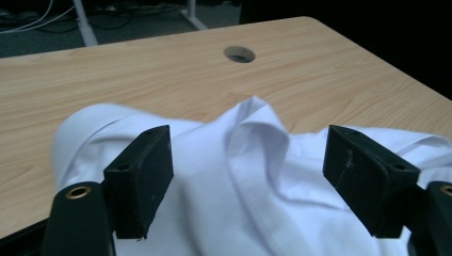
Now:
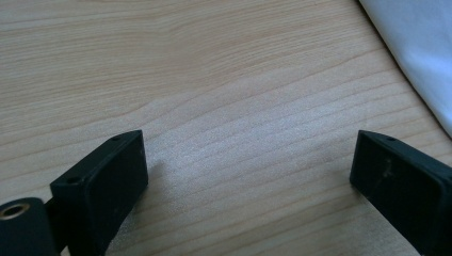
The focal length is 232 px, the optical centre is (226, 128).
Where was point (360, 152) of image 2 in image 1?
on the gripper
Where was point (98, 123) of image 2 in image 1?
out of view
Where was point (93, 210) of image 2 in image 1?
on the gripper
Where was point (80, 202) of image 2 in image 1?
on the gripper
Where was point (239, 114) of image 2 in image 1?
out of view
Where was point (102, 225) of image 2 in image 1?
on the gripper
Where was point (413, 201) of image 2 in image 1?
on the gripper
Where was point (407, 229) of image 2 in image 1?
on the gripper
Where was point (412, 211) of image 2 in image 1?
on the gripper
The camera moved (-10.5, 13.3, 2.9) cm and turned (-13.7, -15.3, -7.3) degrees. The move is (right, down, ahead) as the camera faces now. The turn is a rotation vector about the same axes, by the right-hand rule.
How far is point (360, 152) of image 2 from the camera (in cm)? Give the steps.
Same point in image 1: it moves with the camera, so can't triangulate
Estimated depth ≈ 8.1 cm
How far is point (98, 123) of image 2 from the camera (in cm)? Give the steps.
Same point in image 1: out of view, so can't triangulate
Estimated depth ≈ 11.1 cm
